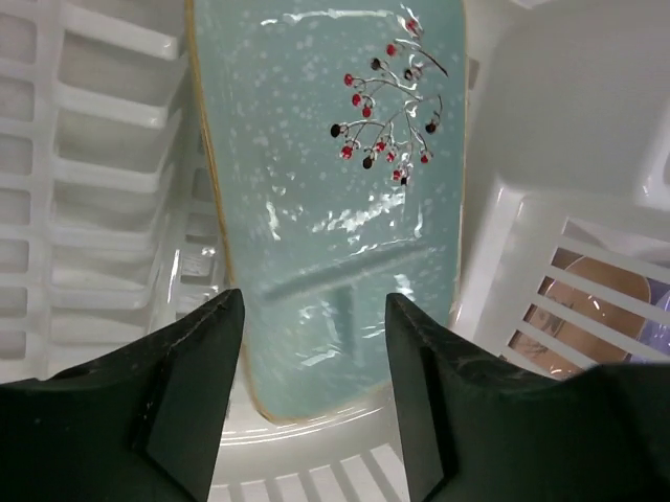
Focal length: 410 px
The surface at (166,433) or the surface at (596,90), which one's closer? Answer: The surface at (166,433).
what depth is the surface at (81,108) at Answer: 17 centimeters.
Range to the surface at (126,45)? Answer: 17 centimeters.
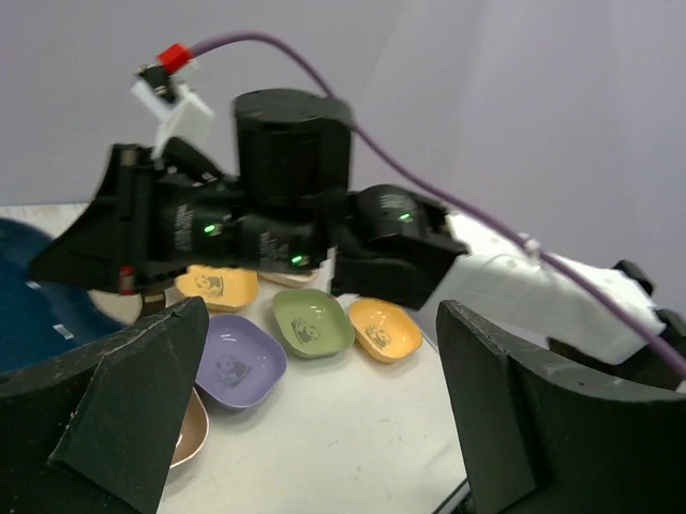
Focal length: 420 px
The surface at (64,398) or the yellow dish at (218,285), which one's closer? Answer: The surface at (64,398).
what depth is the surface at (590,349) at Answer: 33 centimeters.
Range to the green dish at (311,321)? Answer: 78 centimeters.
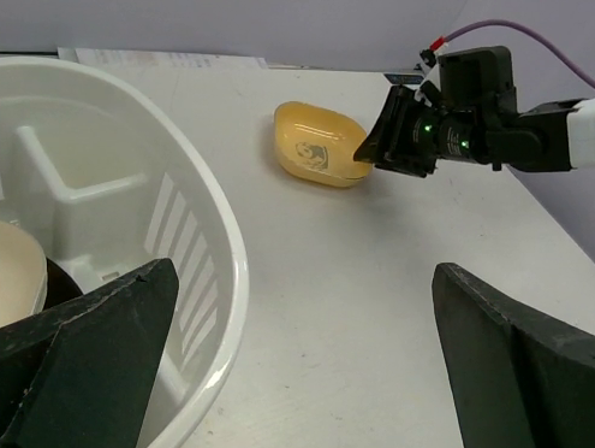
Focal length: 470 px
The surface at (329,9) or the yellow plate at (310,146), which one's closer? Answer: The yellow plate at (310,146).
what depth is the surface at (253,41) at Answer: 79 centimeters.
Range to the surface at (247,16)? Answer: 75 centimeters.
